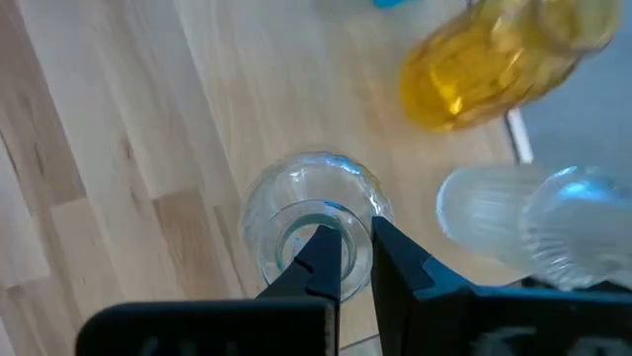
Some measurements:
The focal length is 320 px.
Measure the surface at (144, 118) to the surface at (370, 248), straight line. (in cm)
23.7 cm

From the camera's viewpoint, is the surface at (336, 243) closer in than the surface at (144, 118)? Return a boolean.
true

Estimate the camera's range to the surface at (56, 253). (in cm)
24.6 cm

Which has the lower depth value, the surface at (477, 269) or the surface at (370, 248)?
the surface at (370, 248)

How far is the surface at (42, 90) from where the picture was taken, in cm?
24.4 cm

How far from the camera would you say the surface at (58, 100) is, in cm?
24.5 cm

